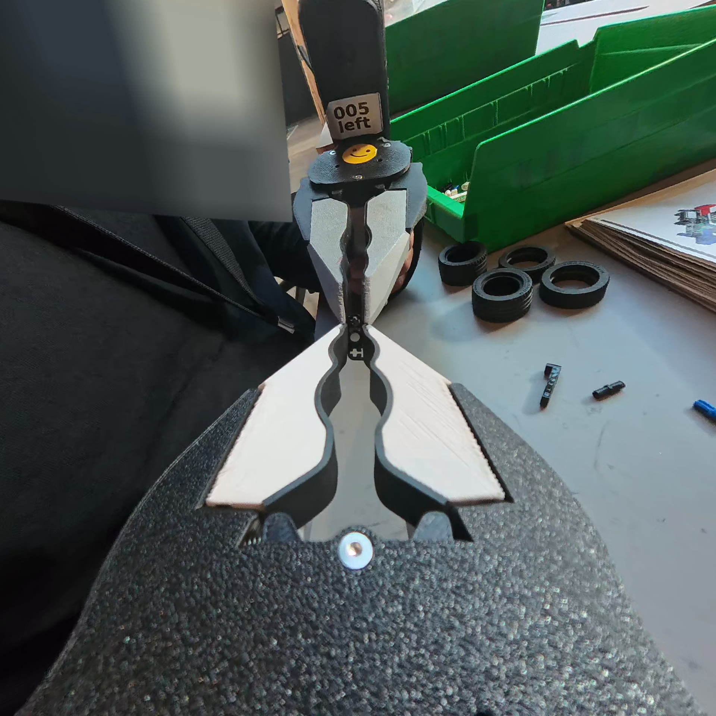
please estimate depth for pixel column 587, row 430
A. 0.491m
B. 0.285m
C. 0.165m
C.
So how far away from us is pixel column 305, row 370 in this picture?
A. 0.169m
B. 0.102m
B.
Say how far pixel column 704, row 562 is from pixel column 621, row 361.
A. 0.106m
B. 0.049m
A.
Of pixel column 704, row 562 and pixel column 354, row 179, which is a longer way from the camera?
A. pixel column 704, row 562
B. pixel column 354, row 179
B.
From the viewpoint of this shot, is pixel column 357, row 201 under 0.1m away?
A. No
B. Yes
A.
